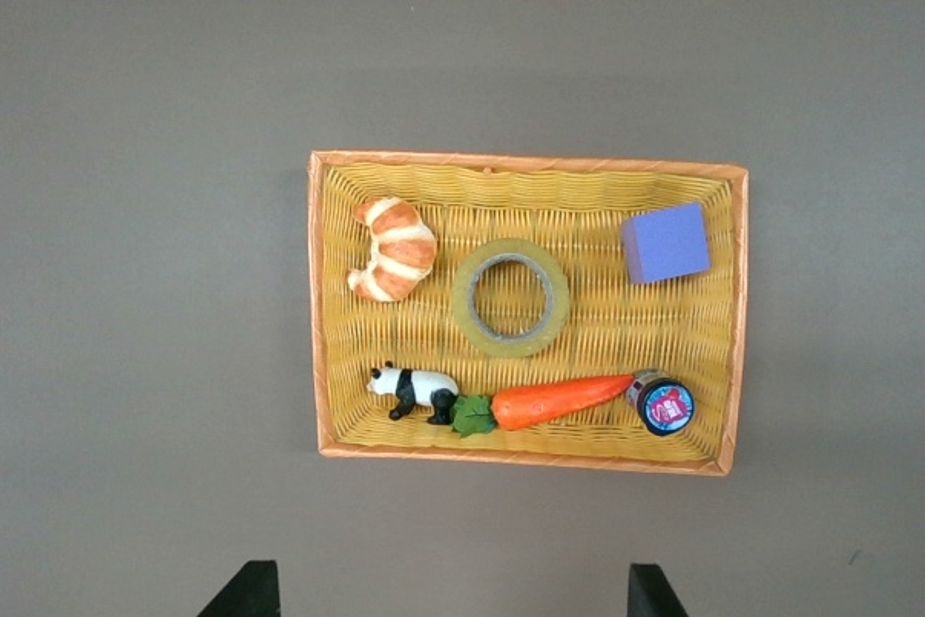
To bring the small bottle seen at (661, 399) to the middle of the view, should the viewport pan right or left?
Right.
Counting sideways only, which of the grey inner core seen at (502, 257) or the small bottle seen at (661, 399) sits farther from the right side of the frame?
The grey inner core.
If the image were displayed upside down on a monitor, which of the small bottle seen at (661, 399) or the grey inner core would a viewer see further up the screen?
The small bottle.
